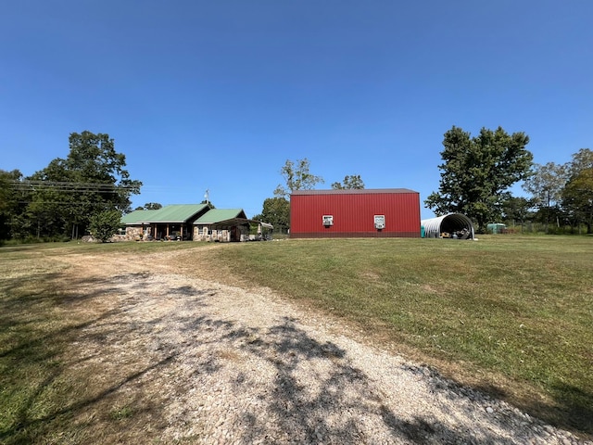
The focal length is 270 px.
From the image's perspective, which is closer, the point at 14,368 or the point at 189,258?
the point at 14,368

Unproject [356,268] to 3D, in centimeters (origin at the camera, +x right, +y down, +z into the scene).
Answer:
(212, 163, 961)

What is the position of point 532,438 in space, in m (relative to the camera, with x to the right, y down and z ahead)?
(2.15, 1.97, 2.47)

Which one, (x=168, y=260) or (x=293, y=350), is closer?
(x=293, y=350)

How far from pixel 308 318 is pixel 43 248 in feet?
83.0

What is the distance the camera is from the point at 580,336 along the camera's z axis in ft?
14.8

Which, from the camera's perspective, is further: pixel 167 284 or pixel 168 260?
pixel 168 260

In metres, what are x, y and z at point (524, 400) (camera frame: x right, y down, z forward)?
(2.56, 2.00, 3.04)

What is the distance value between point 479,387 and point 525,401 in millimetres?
429

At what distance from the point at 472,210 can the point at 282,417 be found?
136ft

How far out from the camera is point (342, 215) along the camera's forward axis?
25.7 meters

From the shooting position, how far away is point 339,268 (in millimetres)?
9711

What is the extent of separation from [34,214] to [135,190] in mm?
13818

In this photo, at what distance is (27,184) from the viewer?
38688 mm

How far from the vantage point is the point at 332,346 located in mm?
4215

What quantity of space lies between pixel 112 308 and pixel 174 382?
3.58 meters

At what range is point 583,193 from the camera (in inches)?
1436

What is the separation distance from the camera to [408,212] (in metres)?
25.4

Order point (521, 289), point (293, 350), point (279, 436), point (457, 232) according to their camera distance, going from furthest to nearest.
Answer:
point (457, 232), point (521, 289), point (293, 350), point (279, 436)

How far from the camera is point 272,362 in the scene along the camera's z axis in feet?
12.0

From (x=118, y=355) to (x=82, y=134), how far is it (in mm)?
53838

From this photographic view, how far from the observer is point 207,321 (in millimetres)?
5129

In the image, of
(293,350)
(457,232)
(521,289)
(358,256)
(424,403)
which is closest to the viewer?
(424,403)
